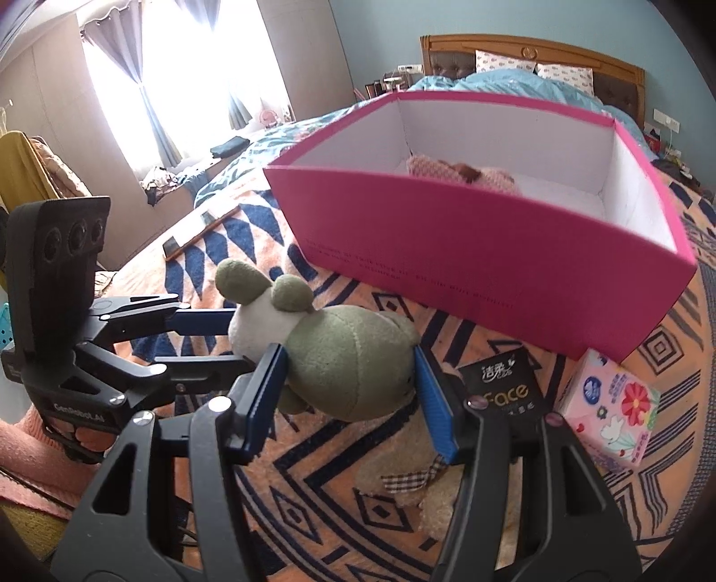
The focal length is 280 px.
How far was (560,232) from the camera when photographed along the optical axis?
0.306 ft

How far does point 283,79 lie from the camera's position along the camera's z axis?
1.930m

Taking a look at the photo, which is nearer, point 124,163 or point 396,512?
point 396,512

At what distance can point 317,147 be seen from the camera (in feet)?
0.790

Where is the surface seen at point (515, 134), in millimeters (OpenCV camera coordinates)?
(202, -176, 250)

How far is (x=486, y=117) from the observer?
25.8 cm

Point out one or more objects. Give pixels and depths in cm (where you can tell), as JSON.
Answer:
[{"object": "black tissue pack", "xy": [505, 389], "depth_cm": 12.7}, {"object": "pink floral tissue pack", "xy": [608, 411]}, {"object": "open pink cardboard box", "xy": [447, 250], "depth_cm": 14.9}, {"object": "beige teddy bear", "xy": [402, 469]}]

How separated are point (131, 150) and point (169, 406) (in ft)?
7.812

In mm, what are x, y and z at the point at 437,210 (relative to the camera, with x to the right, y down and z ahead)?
(46, -36, 132)

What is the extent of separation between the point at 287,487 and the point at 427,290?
16.3cm

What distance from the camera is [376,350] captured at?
10.3cm

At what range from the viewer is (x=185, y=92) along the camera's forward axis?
5.357ft

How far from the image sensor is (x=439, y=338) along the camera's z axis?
0.182 m

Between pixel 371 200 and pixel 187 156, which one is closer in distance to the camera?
pixel 371 200

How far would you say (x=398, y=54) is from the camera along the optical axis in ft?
6.064

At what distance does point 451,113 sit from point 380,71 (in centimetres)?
260.3

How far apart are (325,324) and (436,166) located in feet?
0.496

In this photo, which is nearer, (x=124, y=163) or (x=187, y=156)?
(x=124, y=163)
